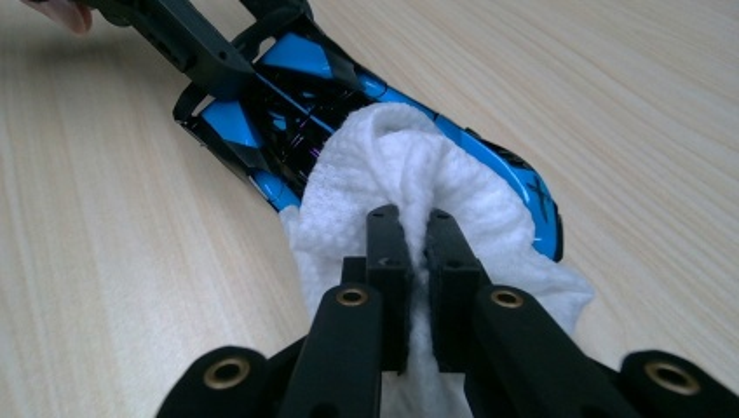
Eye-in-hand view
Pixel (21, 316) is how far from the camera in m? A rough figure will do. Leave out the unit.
0.13
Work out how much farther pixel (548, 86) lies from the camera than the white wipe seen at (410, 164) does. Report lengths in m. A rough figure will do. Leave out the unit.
0.10
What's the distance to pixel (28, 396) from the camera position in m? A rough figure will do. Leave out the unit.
0.12
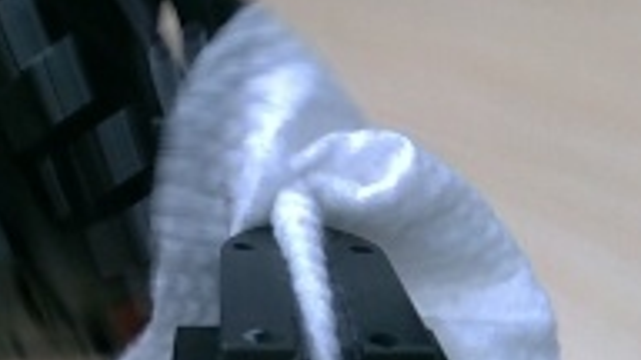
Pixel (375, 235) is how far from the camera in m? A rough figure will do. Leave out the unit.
0.12
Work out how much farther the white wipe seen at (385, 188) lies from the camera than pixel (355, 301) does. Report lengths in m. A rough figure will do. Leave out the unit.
0.04
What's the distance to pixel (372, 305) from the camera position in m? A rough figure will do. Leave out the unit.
0.08
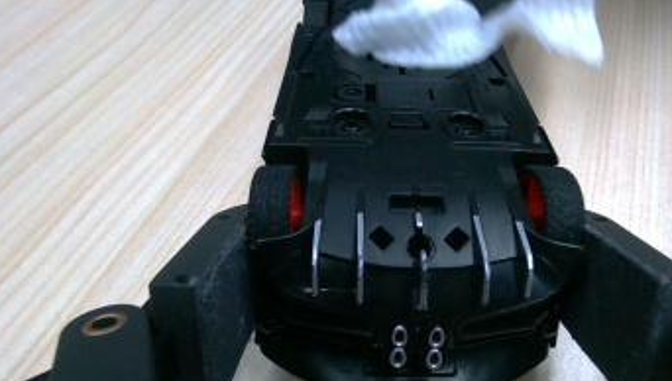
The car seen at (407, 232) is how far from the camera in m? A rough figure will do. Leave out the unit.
0.07
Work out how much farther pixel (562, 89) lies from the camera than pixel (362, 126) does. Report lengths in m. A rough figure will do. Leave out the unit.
0.06
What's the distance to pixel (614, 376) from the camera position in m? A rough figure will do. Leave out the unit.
0.07
